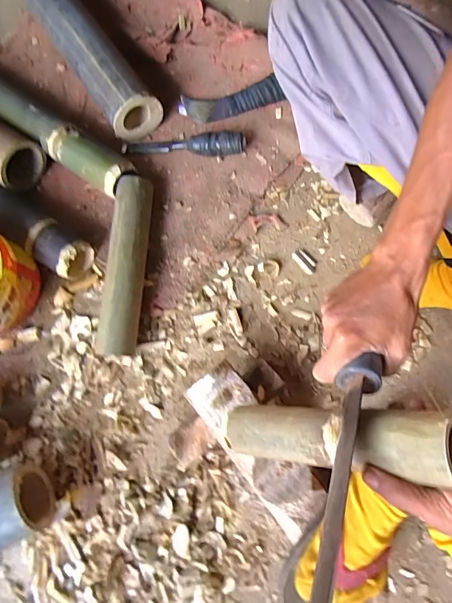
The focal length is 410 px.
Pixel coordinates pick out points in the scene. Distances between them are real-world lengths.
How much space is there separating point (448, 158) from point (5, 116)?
2.081 feet

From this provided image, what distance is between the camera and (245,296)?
605 mm

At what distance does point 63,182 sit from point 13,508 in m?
0.443

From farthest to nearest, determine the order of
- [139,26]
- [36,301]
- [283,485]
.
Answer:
[139,26] → [36,301] → [283,485]

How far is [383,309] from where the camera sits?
34.6cm

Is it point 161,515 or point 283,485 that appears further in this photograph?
point 161,515

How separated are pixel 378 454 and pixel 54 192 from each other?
1.909 ft

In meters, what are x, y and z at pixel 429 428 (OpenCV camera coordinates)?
(0.146, 0.090, 0.298)

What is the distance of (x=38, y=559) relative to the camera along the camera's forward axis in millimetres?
555

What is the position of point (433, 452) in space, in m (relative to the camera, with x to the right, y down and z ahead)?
(0.146, 0.104, 0.293)

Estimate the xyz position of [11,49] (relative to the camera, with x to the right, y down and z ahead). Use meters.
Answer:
(-0.381, -0.452, 0.722)

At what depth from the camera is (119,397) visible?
0.591 metres

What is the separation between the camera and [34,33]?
728mm

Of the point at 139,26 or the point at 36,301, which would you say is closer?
the point at 36,301

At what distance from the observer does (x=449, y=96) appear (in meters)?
0.306

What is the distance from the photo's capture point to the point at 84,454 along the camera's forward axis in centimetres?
57.1

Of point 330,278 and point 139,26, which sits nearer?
point 330,278

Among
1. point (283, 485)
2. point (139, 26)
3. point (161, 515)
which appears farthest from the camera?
point (139, 26)

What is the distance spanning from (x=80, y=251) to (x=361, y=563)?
0.502 m

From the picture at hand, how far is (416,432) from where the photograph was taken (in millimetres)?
304

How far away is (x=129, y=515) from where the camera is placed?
556 millimetres

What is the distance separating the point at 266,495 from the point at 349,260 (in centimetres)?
32.9

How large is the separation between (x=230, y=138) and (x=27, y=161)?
310 mm
